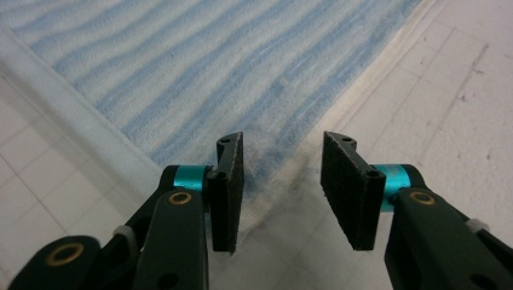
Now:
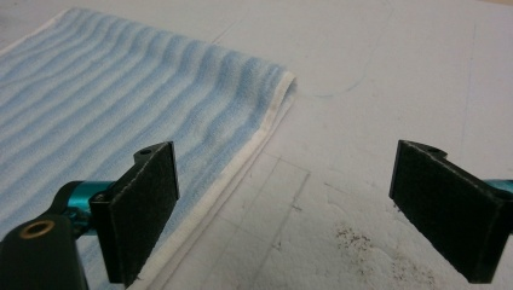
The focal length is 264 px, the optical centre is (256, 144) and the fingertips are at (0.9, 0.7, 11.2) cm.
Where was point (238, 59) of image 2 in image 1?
out of view
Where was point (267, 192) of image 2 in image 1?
[446, 54]
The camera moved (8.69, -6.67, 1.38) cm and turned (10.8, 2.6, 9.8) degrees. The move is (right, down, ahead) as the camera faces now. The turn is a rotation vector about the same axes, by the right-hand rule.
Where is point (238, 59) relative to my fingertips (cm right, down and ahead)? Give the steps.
Match in image 1: out of view, so can't triangulate
Depth by eye ≈ 18.7 cm
Right of the camera = (x − centre x) × depth ÷ focal length = (238 − 256) × 18.7 ÷ 264 = -1.3 cm
Down from the camera = (y − centre y) × depth ÷ focal length = (59 − 144) × 18.7 ÷ 264 = -6.0 cm
From the fingertips = (right, down, depth) − fingertips = (-1.3, -6.0, 18.7) − (0.9, 0.7, 11.2) = (-2.2, -6.7, 7.5) cm
Between the fingers? no
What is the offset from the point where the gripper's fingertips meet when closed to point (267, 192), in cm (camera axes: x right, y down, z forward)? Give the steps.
Match in image 1: (446, 54)
Lens distortion: small
With the camera's turn undone = (446, 54) rotated by (-10.8, -2.6, -9.8) degrees = (407, 81)
Shift in x = 407 − 267 = 140 px
Pixels from centre = 407 − 256 = 151 px
Depth = (focal length × move right − pixels from centre × move ahead) ÷ shift = (264 × 8.69 − 151 × 1.38) ÷ 140 = (2294.16 − 208.38) ÷ 140 = 2085.78 ÷ 140 = 14.9 cm
Right of the camera = (x − centre x) × depth ÷ focal length = (267 − 256) × 14.9 ÷ 264 = 0.6 cm
Down from the camera = (y − centre y) × depth ÷ focal length = (192 − 144) × 14.9 ÷ 264 = 2.7 cm
From the fingertips = (right, down, depth) − fingertips = (0.6, 2.7, 14.9) − (0.9, 0.7, 11.2) = (-0.3, 2.0, 3.7) cm
Between the fingers? no
